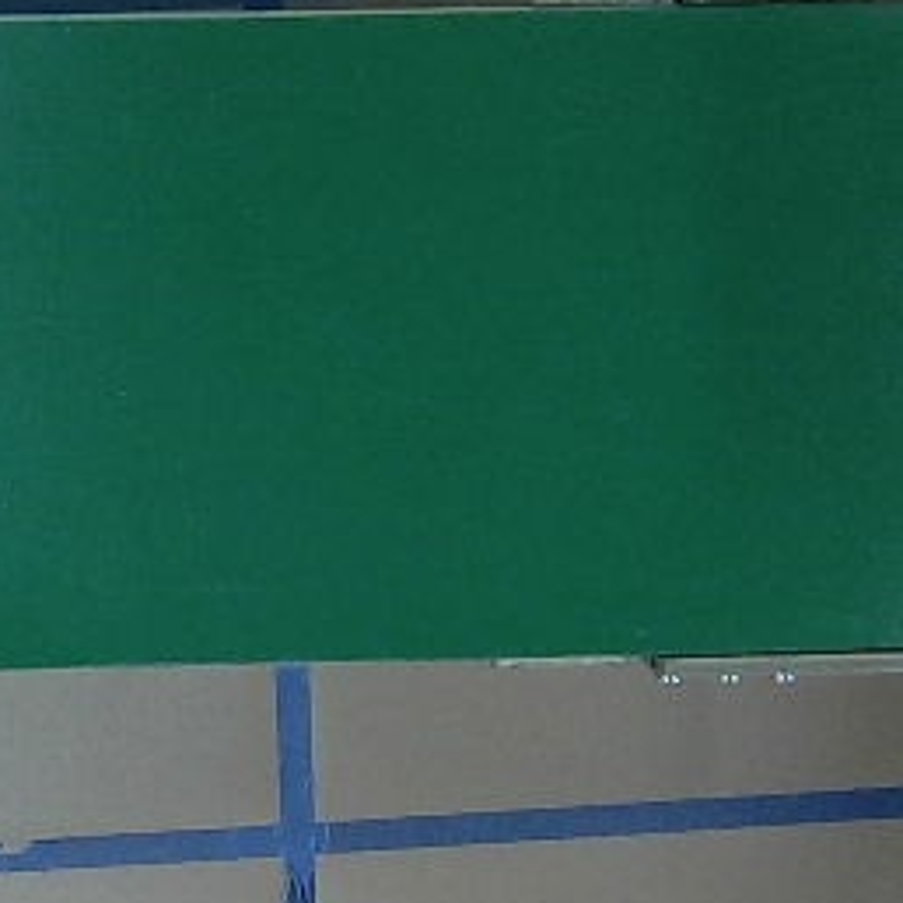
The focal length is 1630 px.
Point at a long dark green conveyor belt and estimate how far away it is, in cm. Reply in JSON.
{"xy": [453, 330], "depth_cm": 37.6}
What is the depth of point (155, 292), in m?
0.372
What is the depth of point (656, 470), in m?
0.385
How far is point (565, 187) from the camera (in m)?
0.369
